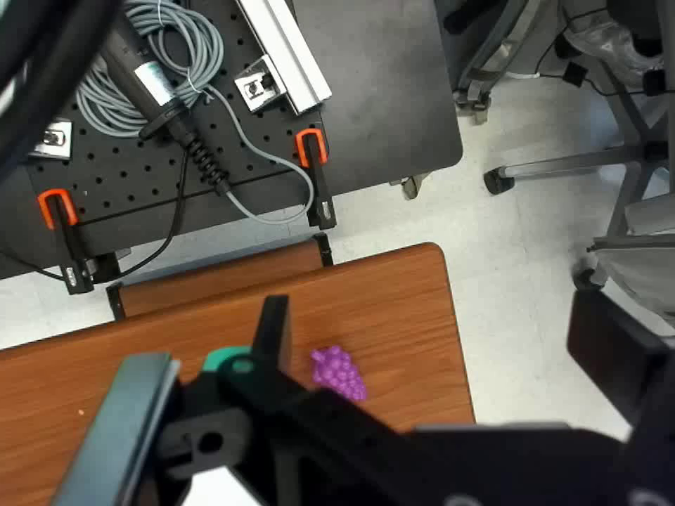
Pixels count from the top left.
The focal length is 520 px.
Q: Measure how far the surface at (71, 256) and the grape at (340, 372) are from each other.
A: 12.0 in
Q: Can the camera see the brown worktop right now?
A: yes
